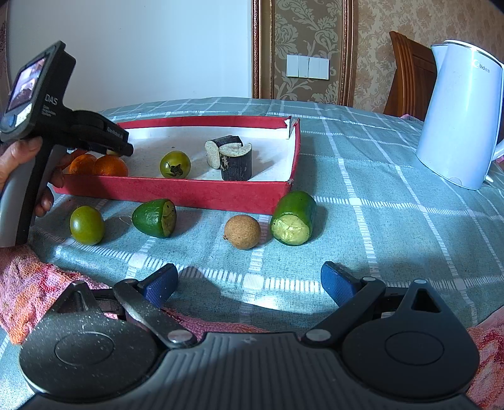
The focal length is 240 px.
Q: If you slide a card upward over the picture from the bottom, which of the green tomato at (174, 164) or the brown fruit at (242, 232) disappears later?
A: The green tomato
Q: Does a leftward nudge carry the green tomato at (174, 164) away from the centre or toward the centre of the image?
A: Away from the centre
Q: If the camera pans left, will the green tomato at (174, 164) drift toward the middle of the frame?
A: Yes
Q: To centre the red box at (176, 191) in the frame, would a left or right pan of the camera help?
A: Left
